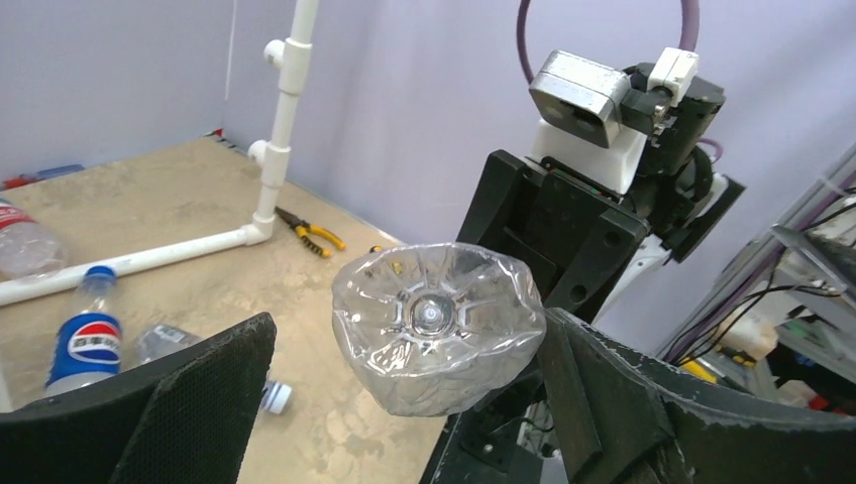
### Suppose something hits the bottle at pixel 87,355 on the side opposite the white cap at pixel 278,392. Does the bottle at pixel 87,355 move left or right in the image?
right

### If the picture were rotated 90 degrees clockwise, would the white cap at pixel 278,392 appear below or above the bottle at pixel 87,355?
below

